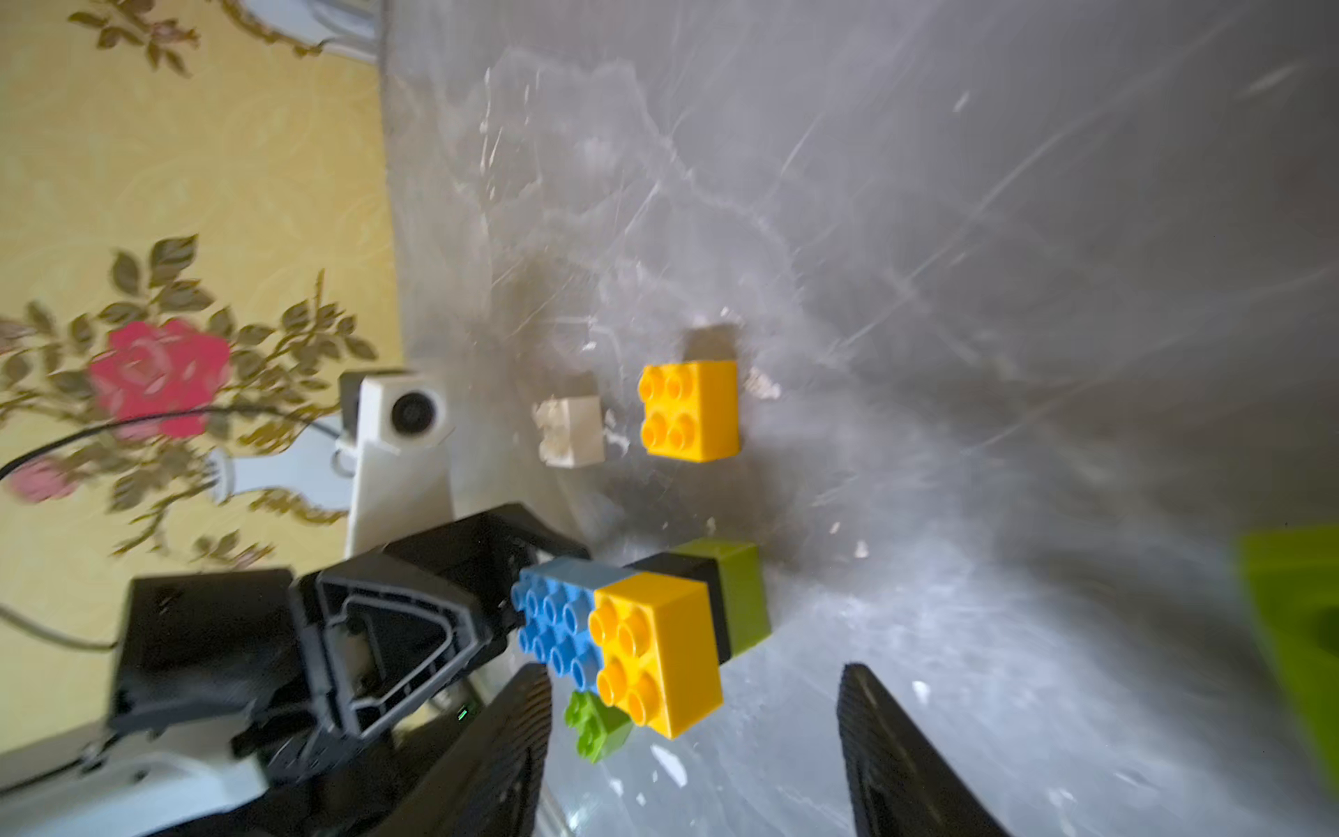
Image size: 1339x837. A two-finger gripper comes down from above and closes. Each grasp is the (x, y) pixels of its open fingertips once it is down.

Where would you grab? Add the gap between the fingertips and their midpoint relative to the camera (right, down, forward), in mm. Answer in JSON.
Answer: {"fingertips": [[665, 466], [756, 338]], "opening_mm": 70, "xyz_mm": [8, -3, 178]}

